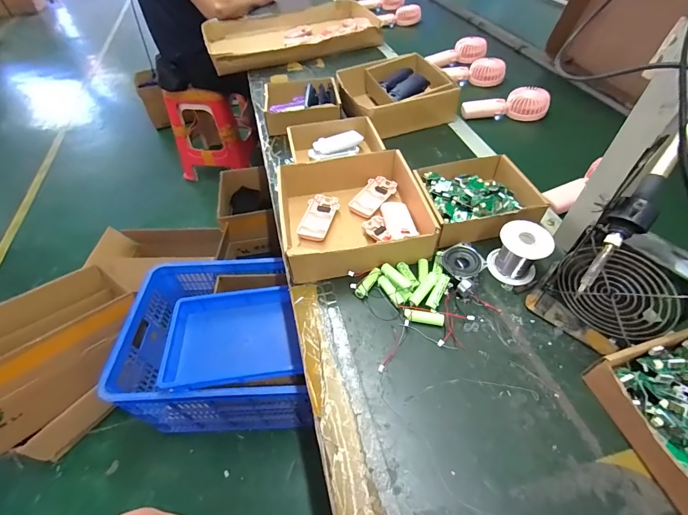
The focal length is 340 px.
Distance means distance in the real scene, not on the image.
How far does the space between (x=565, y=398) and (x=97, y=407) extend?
43.94 inches

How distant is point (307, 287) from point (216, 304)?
0.508 metres

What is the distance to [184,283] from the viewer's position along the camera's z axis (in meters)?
1.040

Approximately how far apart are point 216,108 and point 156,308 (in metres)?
0.927

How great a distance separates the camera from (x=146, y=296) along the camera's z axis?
0.951m

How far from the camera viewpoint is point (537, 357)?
1.309 ft

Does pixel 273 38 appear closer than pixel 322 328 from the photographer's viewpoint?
No

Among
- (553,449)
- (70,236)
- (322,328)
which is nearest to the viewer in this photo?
(553,449)

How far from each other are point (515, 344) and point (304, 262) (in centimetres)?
28.2

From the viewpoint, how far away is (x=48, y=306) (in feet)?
3.038

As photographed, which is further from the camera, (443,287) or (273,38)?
(273,38)

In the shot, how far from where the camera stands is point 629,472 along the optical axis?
1.040 feet

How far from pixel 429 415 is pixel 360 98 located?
27.71 inches

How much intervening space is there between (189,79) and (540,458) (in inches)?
63.35

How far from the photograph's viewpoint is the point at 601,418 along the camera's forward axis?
348 mm

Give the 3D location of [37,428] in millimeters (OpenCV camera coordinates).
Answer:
(-756, 424, 846)

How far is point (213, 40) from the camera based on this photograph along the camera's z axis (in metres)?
1.034

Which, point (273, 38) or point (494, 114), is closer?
point (494, 114)

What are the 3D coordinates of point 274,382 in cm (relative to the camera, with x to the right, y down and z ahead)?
(-16.3, 29.4, 79.9)

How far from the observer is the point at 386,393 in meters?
0.384

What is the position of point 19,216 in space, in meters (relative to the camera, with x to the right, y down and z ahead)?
(-1.413, -0.178, 1.494)

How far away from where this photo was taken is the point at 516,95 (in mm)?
733

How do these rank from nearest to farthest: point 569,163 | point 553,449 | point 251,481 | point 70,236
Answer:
1. point 553,449
2. point 569,163
3. point 251,481
4. point 70,236
